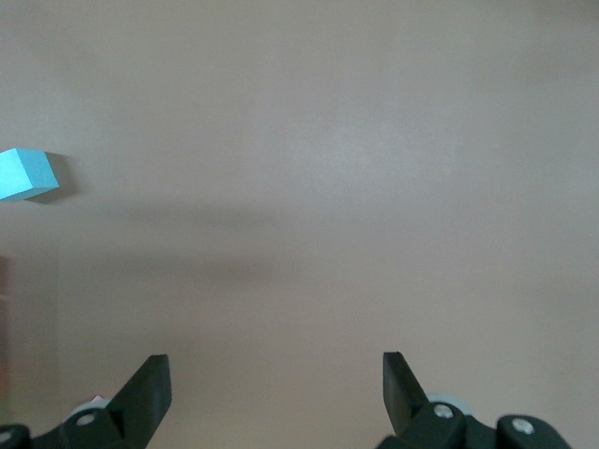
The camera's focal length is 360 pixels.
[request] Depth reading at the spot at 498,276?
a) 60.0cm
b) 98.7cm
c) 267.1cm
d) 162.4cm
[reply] a
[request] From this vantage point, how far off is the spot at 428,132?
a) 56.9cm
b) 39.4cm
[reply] a
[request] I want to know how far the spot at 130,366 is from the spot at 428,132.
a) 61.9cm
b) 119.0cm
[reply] a
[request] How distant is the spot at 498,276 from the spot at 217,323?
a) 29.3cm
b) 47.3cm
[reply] b
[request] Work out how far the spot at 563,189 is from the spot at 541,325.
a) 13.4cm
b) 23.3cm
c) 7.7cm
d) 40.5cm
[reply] b
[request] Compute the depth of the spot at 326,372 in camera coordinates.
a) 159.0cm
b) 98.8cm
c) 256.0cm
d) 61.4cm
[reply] d
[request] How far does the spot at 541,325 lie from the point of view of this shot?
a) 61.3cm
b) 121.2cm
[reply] a
